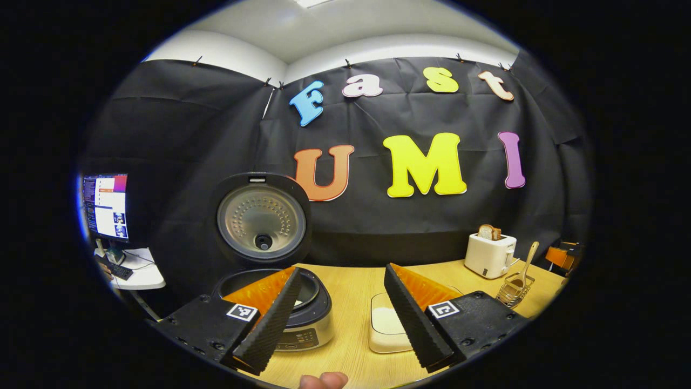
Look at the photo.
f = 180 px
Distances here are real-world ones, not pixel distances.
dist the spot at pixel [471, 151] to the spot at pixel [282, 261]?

81.9 cm

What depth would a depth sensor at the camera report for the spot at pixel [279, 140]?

94.4 cm

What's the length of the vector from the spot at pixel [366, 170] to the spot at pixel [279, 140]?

59.4 cm

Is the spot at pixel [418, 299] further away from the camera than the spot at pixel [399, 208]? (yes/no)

No

